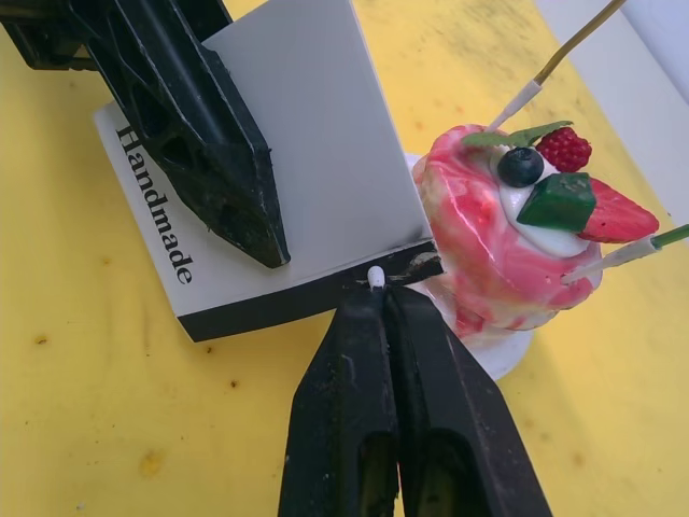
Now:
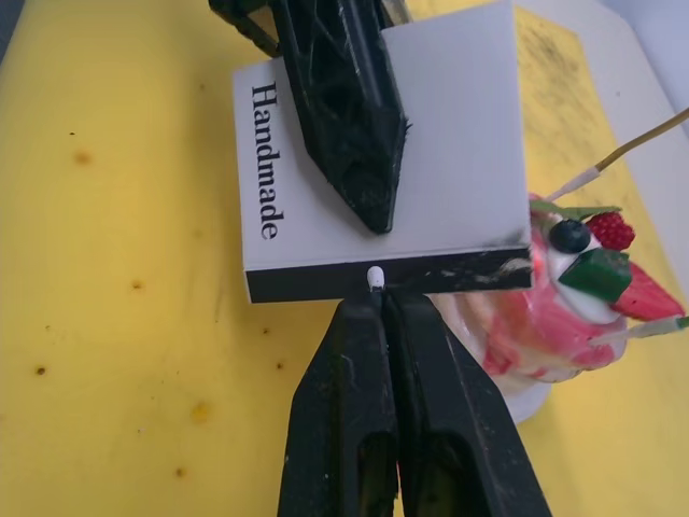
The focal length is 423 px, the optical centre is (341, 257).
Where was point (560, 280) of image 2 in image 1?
[519, 220]
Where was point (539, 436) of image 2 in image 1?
[532, 377]
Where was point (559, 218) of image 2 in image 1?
[505, 148]
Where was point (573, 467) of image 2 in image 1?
[571, 398]
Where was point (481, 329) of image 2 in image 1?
[446, 290]
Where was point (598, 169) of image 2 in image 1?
[538, 82]
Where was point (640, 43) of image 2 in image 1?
out of view
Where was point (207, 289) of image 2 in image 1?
[128, 321]
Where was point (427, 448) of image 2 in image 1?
on the gripper
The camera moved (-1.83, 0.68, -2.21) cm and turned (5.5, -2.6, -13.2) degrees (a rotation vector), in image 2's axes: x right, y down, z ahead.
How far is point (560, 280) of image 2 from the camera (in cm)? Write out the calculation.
In image 1: (519, 220)
Lens distortion: small
Without the rotation = (519, 220) rotated by (-5.5, 2.6, 13.2) degrees = (541, 305)
Disparity in y = 305 - 280 = 25 px
Pixels from centre = 305 - 257 = 48 px
Depth = (focal length × move down - pixels from centre × move ahead) / disparity = (423 × 0.68 - 48 × (-2.21)) / 25 = (287.64 - (-106.08)) / 25 = 393.72 / 25 = 15.7 cm
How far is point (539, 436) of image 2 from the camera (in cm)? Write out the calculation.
In image 1: (532, 377)
Lens distortion: small
Without the rotation = (532, 377) rotated by (-5.5, 2.6, 13.2) degrees = (524, 471)
Disparity in y = 471 - 436 = 35 px
Pixels from centre = 471 - 257 = 214 px
Depth = (focal length × move down - pixels from centre × move ahead) / disparity = (423 × 0.68 - 214 × (-2.21)) / 35 = (287.64 - (-472.94)) / 35 = 760.58 / 35 = 21.7 cm
